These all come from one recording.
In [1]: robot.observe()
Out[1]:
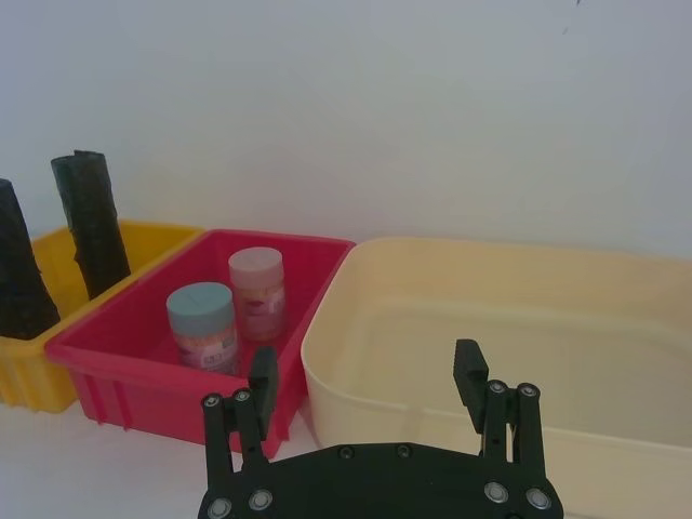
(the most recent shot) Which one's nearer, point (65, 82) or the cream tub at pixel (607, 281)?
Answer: cream tub at pixel (607, 281)
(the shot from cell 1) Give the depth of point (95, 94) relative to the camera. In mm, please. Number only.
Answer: 511
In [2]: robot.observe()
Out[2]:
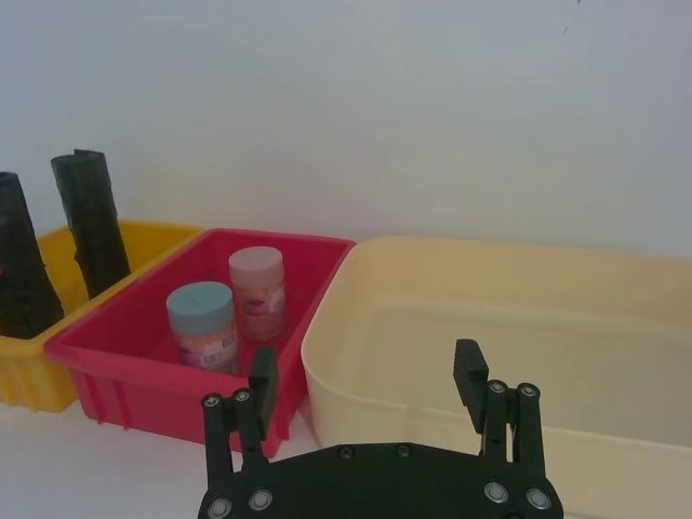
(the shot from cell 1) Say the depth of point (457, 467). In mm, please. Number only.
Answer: 108
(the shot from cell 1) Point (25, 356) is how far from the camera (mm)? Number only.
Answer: 294
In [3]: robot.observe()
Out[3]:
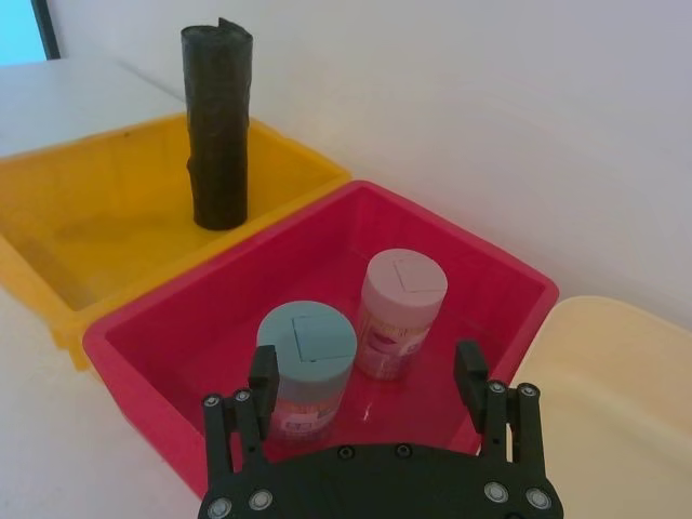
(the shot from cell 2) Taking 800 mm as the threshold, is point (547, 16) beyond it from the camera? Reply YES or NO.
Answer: NO
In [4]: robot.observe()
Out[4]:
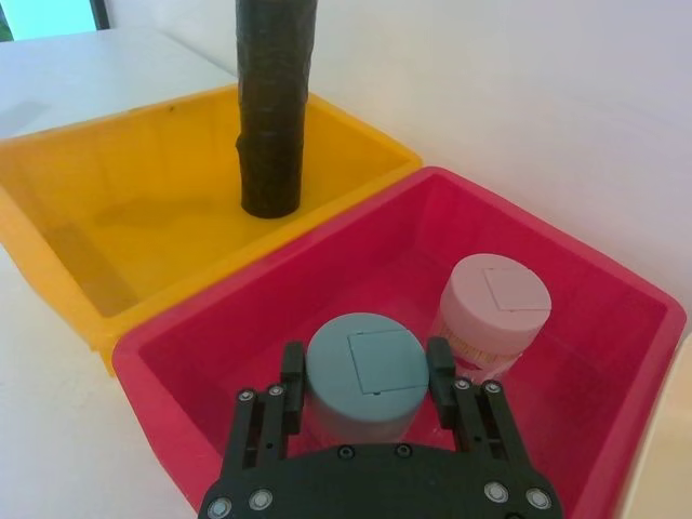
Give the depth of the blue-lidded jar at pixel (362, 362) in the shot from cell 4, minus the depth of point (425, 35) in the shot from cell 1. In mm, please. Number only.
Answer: -246
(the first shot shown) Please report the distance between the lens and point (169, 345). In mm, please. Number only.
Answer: 393
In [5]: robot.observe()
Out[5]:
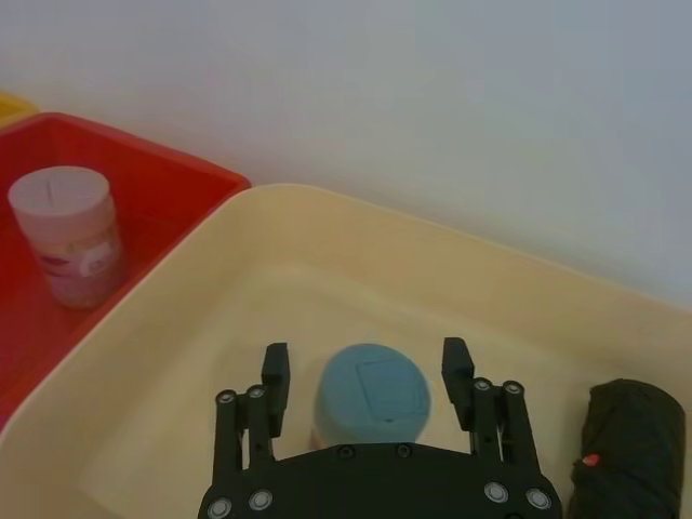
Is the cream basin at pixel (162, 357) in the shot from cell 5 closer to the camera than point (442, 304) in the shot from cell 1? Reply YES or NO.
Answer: YES
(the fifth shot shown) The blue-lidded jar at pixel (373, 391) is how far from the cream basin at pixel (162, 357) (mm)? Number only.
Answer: 136
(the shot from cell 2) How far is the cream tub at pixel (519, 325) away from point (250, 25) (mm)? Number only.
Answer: 418
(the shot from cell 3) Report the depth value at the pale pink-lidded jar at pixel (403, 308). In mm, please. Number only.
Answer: 237
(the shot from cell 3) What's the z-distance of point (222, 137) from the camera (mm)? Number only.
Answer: 321
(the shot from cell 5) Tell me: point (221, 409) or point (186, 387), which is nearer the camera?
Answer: point (221, 409)
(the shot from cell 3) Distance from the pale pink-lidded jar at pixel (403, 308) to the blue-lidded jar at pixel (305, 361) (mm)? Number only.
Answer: 69
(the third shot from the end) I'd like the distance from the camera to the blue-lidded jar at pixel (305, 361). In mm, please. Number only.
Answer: 195
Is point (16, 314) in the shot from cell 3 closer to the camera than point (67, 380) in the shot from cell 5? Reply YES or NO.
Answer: NO
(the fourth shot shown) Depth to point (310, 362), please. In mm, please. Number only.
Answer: 166
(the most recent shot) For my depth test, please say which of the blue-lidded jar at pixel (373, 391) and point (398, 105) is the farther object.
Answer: point (398, 105)
